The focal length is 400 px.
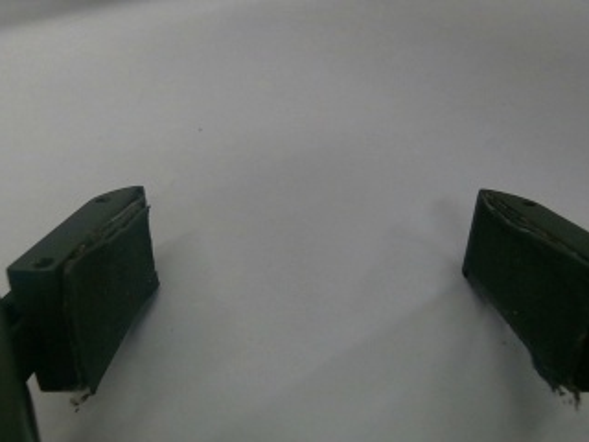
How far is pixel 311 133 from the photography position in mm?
133

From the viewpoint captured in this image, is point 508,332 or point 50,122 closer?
point 508,332

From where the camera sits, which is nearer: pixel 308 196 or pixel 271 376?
pixel 271 376

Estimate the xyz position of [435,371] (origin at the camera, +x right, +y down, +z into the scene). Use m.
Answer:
(0.032, 0.034, 0.092)

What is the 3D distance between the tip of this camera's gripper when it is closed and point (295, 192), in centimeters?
1.2

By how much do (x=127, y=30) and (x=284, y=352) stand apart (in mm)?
145

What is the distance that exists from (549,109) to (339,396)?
0.126m

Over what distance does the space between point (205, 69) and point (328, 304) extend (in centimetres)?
10.2

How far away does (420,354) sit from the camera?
94 millimetres

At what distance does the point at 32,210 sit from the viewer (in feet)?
0.366

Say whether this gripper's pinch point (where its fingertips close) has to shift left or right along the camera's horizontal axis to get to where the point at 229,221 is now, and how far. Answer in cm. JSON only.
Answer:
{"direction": "left", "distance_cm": 2.0}

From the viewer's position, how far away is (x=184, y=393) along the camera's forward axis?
3.42 inches

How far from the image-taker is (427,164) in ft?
0.416

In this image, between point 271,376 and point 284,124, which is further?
point 284,124

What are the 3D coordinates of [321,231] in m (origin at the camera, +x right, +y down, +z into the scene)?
(0.007, 0.003, 0.112)

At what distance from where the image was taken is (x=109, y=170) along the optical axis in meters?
0.121

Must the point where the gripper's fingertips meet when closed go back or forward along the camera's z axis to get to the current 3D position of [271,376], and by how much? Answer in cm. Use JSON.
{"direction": "back", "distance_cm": 1.8}

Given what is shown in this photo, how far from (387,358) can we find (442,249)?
3.5 cm

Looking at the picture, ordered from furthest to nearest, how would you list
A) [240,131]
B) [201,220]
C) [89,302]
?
[240,131]
[201,220]
[89,302]

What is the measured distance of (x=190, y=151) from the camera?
12.6 cm

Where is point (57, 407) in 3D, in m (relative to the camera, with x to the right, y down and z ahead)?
(-0.050, 0.040, 0.083)

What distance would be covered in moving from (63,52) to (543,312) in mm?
176

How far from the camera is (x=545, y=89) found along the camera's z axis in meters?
0.151

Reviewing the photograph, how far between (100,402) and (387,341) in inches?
2.60

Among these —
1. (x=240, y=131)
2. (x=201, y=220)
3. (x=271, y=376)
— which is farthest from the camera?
(x=240, y=131)

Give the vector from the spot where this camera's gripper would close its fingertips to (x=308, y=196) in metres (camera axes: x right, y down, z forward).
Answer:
(0.002, -0.003, 0.010)

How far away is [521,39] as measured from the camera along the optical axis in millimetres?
168
